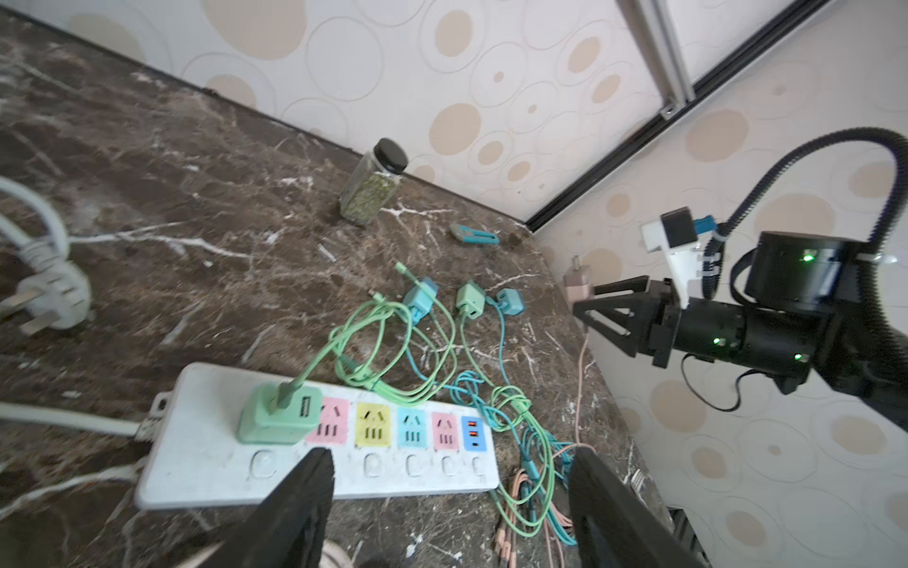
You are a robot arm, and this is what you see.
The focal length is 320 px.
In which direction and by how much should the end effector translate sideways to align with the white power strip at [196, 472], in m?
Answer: 0.152 left
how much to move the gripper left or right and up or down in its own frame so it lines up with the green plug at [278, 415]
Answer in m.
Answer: 0.103 left; 0.067 down
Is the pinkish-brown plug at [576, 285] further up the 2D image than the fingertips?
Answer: yes
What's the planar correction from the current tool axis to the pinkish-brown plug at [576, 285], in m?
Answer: 0.156 right; 0.085 down
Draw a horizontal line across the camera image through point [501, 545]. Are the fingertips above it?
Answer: yes
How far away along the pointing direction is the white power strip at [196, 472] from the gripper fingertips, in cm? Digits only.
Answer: 6.5
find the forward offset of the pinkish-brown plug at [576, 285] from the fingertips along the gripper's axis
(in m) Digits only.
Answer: 0.276
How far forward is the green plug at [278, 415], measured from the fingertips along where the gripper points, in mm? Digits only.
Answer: 80
